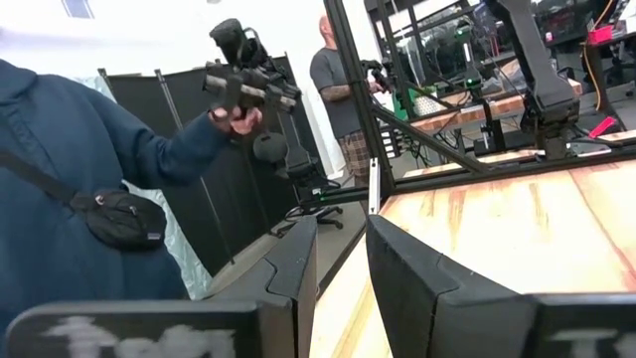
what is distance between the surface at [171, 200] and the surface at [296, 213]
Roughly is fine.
Around 4 feet
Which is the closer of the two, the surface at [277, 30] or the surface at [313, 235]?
The surface at [313, 235]
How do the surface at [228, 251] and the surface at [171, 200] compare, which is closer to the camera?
The surface at [171, 200]
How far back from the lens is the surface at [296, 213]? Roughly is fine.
Around 11 feet
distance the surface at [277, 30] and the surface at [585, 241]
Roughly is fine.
Around 13 feet
